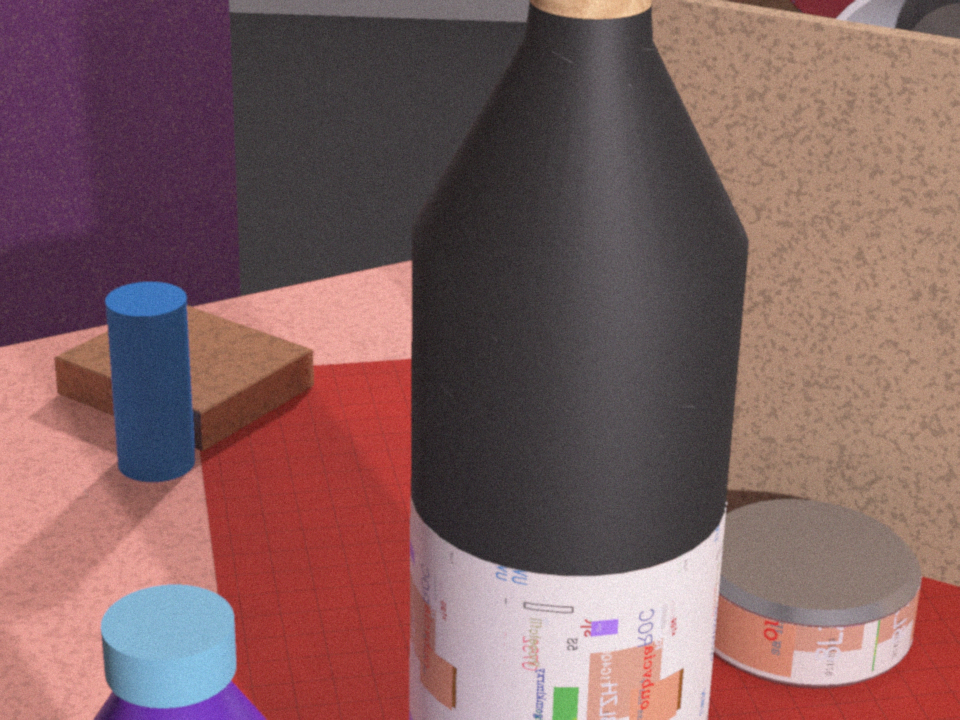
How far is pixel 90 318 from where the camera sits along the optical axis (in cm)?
207.7

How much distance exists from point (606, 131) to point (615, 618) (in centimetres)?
13.0

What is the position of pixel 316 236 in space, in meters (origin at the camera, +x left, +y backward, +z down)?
(0.262, -3.157, -0.198)

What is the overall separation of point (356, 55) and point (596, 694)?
3517 mm

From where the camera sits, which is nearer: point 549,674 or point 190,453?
point 549,674

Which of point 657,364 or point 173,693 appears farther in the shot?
point 657,364

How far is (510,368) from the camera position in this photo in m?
0.488

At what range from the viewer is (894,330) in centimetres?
75.8

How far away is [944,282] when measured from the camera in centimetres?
74.0

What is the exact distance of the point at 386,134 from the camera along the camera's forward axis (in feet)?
11.716

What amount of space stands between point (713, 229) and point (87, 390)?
18.86 inches

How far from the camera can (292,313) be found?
100.1 cm

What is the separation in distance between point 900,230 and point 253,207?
258.1cm

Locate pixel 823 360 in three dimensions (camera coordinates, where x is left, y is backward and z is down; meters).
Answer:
(-0.135, -0.777, 0.000)

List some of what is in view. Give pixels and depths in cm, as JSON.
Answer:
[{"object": "can", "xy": [814, 594], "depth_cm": 72.0}]

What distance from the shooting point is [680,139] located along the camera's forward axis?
1.600ft

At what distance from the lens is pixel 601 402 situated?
19.21 inches

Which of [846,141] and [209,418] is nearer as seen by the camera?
[846,141]
